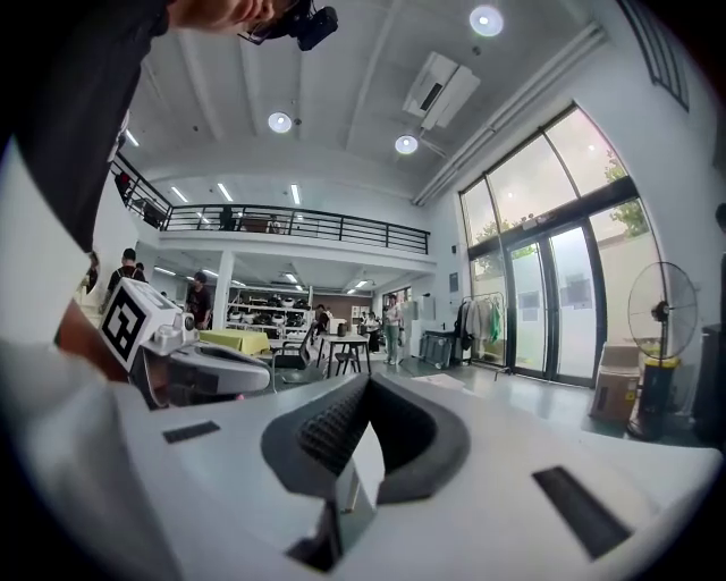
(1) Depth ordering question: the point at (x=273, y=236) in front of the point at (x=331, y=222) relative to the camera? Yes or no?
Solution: yes
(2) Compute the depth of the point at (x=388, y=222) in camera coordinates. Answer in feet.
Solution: 16.0 feet
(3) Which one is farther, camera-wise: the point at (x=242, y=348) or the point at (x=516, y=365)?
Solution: the point at (x=516, y=365)
